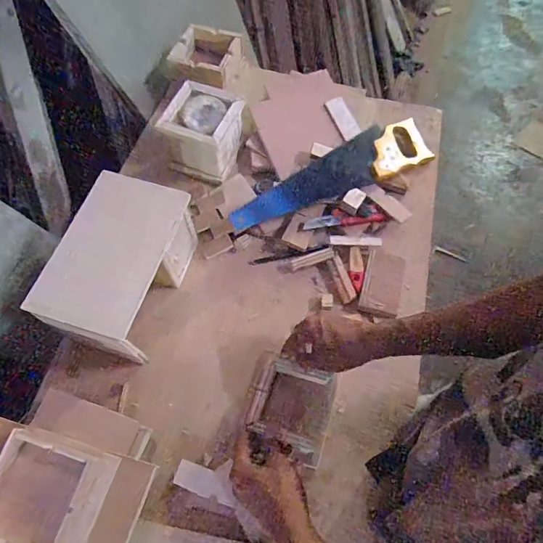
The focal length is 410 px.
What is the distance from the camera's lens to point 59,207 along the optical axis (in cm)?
81.3

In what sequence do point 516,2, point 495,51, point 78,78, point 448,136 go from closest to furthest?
point 78,78, point 448,136, point 495,51, point 516,2

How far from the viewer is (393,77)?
6.539 ft

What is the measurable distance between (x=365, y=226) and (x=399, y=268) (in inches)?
3.41

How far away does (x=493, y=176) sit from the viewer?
1746 millimetres

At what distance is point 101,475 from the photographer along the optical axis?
1.537 ft

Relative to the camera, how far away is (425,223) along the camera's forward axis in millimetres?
688

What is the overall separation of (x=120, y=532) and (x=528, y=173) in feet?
6.500

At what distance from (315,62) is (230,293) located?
48.39 inches

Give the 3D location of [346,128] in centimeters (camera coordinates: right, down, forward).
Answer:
(13.5, -25.7, 74.5)

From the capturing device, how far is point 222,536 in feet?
1.639

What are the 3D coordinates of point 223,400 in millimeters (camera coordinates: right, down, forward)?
(-69, 184, 590)

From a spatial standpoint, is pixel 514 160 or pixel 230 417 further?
pixel 514 160

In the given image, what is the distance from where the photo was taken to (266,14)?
1.331 m

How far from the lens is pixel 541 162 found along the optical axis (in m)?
1.835

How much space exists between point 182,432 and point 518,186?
1.768 metres

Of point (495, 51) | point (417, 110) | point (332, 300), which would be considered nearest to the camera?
point (332, 300)

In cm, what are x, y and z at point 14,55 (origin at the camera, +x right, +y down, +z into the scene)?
(-43.1, -36.3, 69.4)

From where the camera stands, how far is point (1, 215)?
0.678 metres

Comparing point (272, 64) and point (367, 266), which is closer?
point (367, 266)

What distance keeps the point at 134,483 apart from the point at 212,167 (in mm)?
489

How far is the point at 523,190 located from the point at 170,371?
1.744 meters

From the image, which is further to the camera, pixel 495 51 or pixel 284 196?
pixel 495 51
